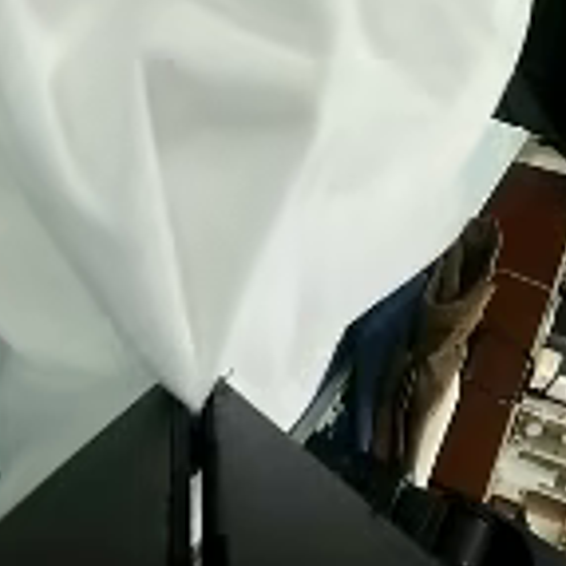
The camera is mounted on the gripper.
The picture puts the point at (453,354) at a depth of 71.2 centimetres.
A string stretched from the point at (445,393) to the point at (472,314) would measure 8.8 centimetres.
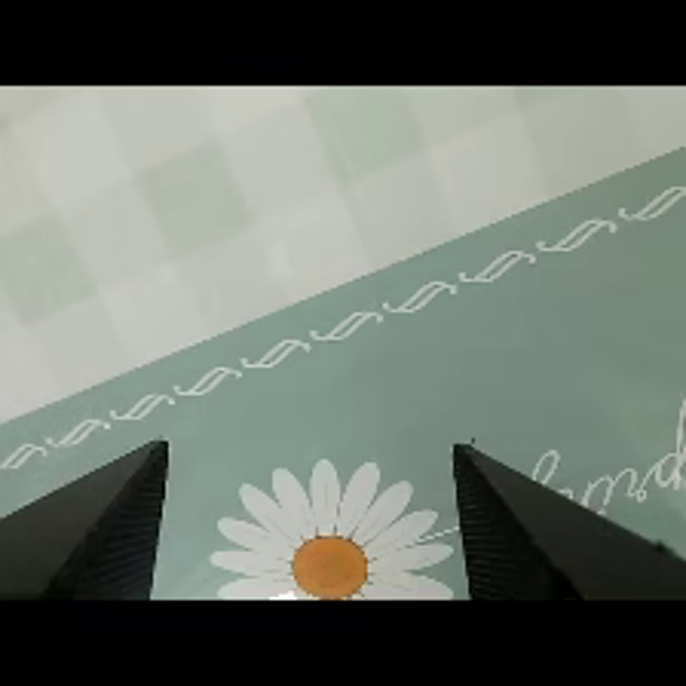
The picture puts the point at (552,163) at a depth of 30.4 centimetres.
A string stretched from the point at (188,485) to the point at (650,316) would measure 22.6 centimetres.
